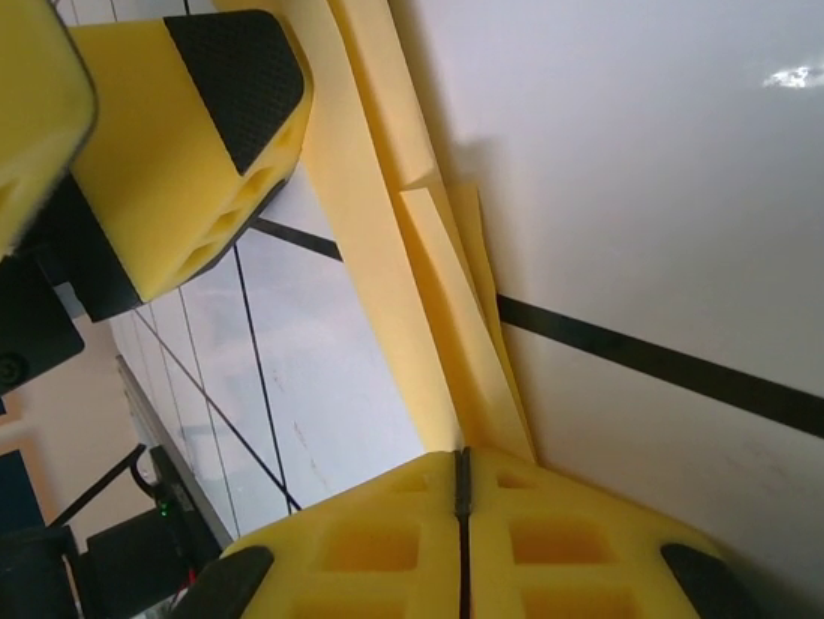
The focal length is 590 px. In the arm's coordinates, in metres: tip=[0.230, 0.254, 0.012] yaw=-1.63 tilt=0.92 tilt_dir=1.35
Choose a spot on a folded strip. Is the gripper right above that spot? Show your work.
Folded strip: at (380, 199)
Spot straight below the gripper: (493, 468)
Gap right in the image ≈ -0.018 m
Gap up in the image ≈ 0.043 m
Image right, in the arm's axes = (cos(yaw), sin(yaw)) = (cos(-1.63), sin(-1.63)) = (-0.059, -0.998)
Image up, in the arm's axes = (-sin(yaw), cos(yaw)) = (0.998, -0.059)
Move = gap right * image right + gap up * image up = -0.018 * (-0.059, -0.998) + 0.043 * (0.998, -0.059) = (0.044, 0.015) m
New position = tip + move = (0.230, 0.254) + (0.044, 0.015) = (0.274, 0.269) m
Distance to move = sqrt(0.044^2 + 0.015^2) = 0.046 m
Lined up (within 0.02 m)? 0.046 >= 0.02, so no
